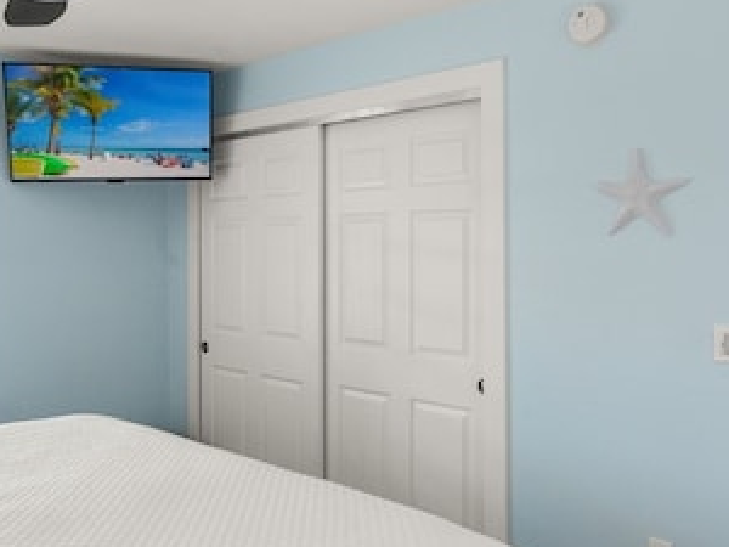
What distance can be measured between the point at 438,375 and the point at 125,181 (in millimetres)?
1689

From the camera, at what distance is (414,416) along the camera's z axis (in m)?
3.02

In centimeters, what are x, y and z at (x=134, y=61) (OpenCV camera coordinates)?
(-112, -103, 338)

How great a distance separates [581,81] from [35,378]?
272 centimetres

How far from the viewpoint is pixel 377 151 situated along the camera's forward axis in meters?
3.10

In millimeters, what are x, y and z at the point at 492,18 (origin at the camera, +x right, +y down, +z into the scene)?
(469, -951, 2650)

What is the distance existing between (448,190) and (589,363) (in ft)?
2.82

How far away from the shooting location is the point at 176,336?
3919mm

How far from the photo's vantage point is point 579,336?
2492 millimetres

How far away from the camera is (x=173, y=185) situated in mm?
3890

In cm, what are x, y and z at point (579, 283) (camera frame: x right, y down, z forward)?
(72, 3, 248)

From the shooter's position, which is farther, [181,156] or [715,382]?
[181,156]

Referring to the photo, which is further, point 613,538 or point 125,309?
point 125,309

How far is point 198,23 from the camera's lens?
2.84m

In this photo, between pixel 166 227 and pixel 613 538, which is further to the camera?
pixel 166 227

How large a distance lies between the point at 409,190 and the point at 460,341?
0.65 meters

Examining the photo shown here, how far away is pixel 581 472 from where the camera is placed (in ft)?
8.25

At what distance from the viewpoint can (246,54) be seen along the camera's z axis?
10.9ft

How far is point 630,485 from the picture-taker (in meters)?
2.41

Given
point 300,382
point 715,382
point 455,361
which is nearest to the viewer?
point 715,382

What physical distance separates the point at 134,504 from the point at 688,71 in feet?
6.57

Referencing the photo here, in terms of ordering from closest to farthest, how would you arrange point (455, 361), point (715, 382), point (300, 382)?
point (715, 382) → point (455, 361) → point (300, 382)

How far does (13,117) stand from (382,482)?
2.29m
